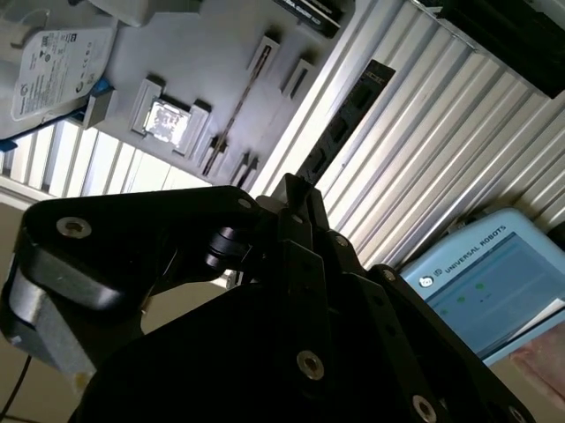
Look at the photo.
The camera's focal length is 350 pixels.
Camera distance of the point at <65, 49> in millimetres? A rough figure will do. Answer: 237 millimetres
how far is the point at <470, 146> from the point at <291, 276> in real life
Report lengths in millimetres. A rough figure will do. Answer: 350 millimetres
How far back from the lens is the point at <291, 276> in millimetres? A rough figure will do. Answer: 83 millimetres
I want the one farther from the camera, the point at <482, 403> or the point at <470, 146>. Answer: the point at <470, 146>
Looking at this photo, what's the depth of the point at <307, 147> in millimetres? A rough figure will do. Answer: 362 millimetres
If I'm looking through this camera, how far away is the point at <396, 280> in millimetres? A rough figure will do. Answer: 115 millimetres
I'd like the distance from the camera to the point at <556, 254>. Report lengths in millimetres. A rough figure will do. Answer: 397 millimetres
